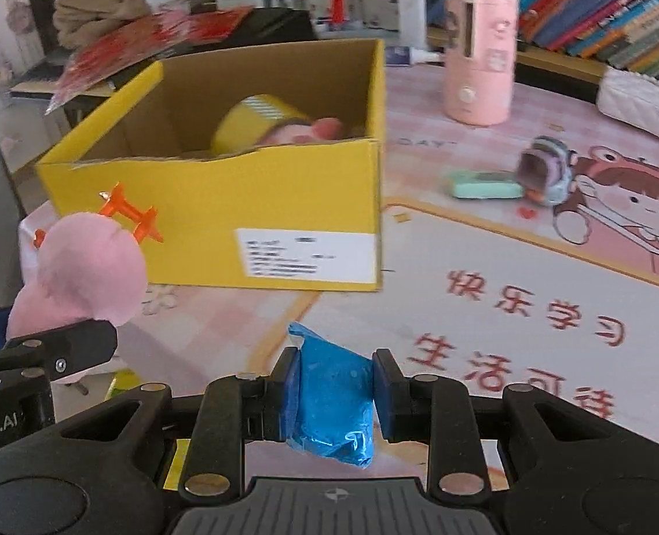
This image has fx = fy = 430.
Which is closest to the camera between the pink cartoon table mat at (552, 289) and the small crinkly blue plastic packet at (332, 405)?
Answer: It looks like the small crinkly blue plastic packet is nearer.
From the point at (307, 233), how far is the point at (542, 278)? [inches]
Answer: They're about 7 in apart.
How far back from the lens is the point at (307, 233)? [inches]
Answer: 11 in.
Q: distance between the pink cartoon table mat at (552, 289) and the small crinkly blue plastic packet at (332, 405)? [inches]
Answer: 9 in or so.
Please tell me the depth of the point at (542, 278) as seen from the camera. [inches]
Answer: It's roughly 12 in from the lens.
